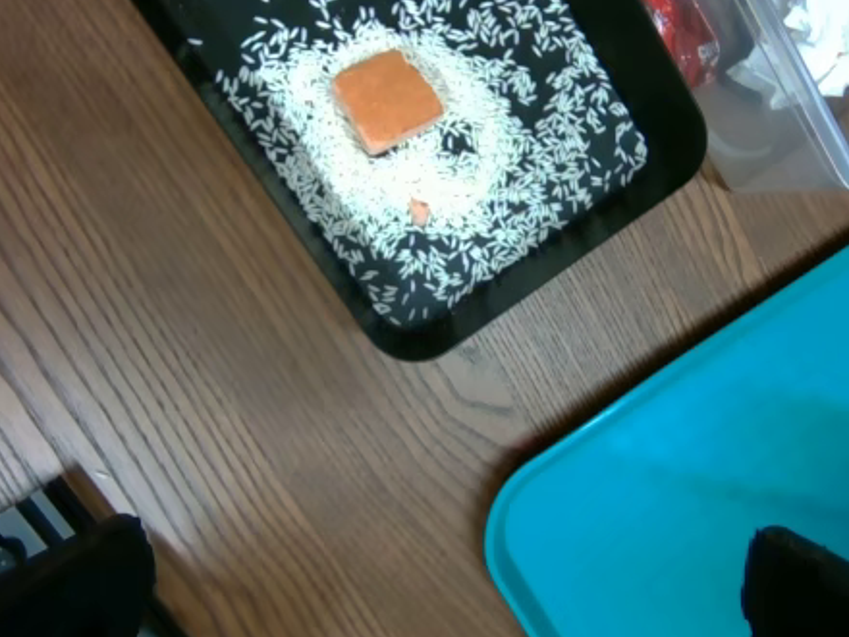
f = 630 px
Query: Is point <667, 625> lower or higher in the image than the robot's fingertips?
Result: lower
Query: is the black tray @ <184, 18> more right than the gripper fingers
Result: no
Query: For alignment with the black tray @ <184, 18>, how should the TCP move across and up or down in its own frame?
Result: left 12.1 centimeters, up 7.4 centimeters
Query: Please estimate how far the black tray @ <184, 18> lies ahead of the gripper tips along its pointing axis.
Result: 24.6 centimeters
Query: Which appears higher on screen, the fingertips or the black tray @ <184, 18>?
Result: the black tray @ <184, 18>
